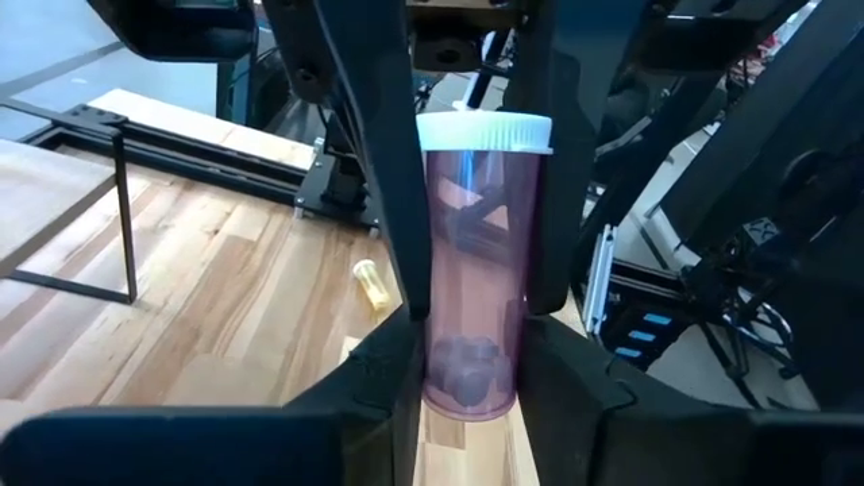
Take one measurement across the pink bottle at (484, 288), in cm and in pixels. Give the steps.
Physical span ≈ 6.4 cm
Opposite edges: (484, 112), (484, 419)
Apparent span = 419 - 112 = 307 px
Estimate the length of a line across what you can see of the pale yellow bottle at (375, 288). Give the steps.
Physical span ≈ 6.4 cm
Opposite edges: (360, 262), (386, 306)
Apparent span = √((386 - 360)² + (306 - 262)²) = 51 px
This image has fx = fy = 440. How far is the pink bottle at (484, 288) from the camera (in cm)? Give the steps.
Distance = focal length × physical span / apparent span = 440 × 6.4 / 307 = 9.2 cm
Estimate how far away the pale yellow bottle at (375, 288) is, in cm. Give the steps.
Distance = focal length × physical span / apparent span = 440 × 6.4 / 51 = 55.2 cm
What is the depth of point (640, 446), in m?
0.051
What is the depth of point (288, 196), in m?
0.599
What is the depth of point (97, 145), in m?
0.545
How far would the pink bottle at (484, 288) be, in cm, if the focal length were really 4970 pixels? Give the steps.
Distance = focal length × physical span / apparent span = 4970 × 6.4 / 307 = 103.6 cm
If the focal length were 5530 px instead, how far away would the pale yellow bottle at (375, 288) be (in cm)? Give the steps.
Distance = focal length × physical span / apparent span = 5530 × 6.4 / 51 = 694.0 cm
